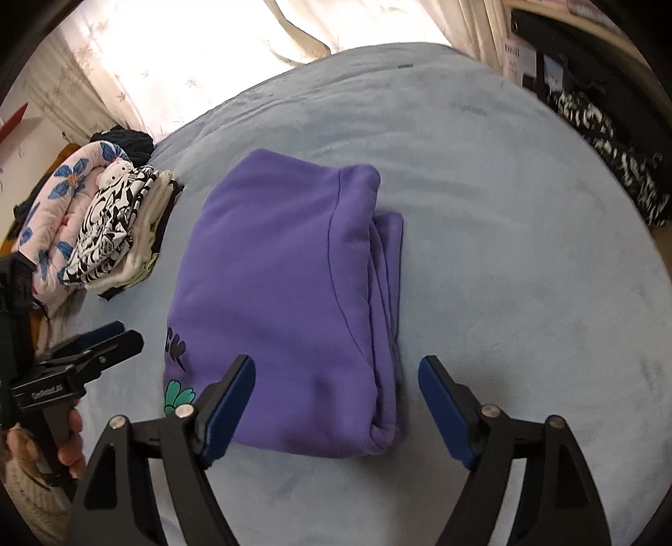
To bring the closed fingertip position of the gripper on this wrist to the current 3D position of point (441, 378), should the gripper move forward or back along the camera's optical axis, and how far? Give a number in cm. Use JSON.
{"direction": "back", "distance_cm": 3.8}

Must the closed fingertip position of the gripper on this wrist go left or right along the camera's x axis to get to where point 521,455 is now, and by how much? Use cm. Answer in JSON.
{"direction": "right", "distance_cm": 6.2}

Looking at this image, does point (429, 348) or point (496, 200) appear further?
point (496, 200)

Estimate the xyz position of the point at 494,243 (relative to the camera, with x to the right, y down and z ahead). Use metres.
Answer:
(0.165, -0.047, 0.229)

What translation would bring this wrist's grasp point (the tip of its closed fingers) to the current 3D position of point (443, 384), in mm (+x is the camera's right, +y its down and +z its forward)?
(39, 0, -42)

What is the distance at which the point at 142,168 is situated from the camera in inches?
17.07

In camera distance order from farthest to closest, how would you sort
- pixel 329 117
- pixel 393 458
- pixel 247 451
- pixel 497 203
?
pixel 329 117 > pixel 497 203 > pixel 247 451 > pixel 393 458

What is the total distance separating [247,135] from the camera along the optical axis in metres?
0.521

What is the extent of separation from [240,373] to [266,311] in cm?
10.0

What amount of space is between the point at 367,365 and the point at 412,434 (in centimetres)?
7.8

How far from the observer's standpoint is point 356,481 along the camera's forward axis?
17.3cm

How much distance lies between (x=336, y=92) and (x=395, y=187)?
0.403 metres

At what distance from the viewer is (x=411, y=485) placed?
15.9 centimetres

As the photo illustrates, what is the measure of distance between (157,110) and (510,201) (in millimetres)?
1439

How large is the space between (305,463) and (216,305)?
0.160 meters

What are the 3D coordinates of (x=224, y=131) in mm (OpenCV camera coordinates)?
(-326, -460, 595)

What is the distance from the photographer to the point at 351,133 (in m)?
0.394

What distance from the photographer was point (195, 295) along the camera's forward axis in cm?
20.2

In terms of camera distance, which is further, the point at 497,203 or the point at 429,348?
the point at 497,203

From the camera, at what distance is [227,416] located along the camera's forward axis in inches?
3.00

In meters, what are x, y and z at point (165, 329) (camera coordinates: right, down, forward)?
(-0.264, 0.062, 0.330)

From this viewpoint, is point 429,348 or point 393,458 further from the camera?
point 429,348

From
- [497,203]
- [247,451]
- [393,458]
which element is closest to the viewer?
[393,458]

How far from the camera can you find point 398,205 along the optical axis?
292mm

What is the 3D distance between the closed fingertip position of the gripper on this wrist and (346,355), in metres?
0.050

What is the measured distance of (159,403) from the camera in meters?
0.269

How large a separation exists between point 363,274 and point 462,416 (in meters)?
0.146
